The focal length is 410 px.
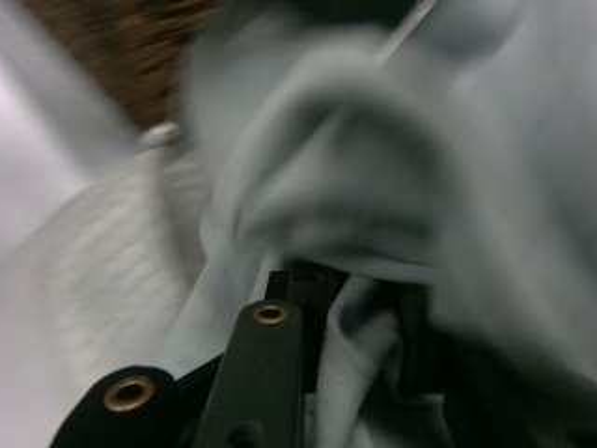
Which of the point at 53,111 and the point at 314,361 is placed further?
the point at 53,111

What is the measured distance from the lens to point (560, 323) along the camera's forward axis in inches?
2.84

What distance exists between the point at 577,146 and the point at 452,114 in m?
0.02

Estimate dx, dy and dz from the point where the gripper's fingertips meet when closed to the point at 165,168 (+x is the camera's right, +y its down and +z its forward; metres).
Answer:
(-0.074, -0.031, 0.072)

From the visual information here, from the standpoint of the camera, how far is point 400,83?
72mm

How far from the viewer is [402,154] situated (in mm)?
76

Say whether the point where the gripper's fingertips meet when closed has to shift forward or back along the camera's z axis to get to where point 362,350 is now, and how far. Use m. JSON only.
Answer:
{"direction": "back", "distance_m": 0.031}

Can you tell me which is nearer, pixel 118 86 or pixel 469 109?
pixel 469 109

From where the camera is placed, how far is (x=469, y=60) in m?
0.07

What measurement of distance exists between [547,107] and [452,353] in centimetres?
4.9

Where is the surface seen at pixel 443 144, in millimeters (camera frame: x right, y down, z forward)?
(26, -14, 72)

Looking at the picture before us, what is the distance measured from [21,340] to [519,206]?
15.8 centimetres

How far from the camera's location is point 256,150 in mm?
86

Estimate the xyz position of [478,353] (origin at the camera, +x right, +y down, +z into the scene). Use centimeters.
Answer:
(3.3, 2.4, 7.3)

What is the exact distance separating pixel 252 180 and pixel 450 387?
0.06 meters

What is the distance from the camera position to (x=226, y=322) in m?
0.11

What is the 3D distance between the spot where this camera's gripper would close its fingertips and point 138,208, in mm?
103

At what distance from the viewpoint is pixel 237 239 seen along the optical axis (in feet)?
0.33

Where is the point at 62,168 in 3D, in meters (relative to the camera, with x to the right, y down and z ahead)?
(-0.110, -0.026, 0.194)

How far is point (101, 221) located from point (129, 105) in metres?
0.06

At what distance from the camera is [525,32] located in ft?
0.24

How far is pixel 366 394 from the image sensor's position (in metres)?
0.08

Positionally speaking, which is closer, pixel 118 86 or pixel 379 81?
pixel 379 81

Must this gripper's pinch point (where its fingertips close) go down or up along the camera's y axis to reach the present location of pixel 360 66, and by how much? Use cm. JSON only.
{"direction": "up", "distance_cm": 3.5}
